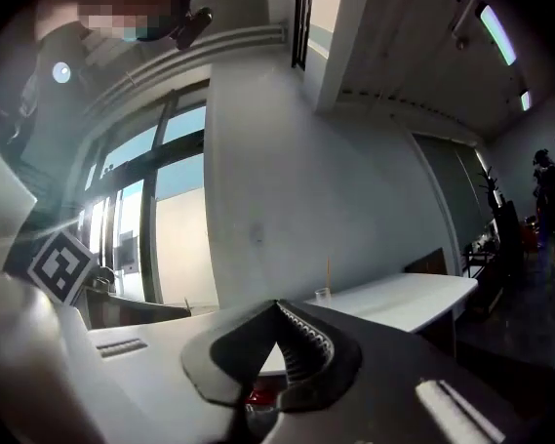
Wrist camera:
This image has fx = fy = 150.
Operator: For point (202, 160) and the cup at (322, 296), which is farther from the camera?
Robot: point (202, 160)
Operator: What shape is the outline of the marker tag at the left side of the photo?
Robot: The tag is square, tilted so that it looks like a diamond.
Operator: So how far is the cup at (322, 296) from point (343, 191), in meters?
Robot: 0.87 m
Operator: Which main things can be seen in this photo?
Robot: A dark gripper, tall windows, a pale wall, white tabletops, a small cup and ceiling lights are in view.
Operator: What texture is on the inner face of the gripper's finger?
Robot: Rows of small ridges
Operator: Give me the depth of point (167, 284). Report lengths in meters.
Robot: 1.25 m
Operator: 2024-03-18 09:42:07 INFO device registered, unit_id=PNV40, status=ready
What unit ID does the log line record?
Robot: The log line records the unit ID PNV40.
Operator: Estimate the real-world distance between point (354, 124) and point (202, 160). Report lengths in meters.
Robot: 1.76 m
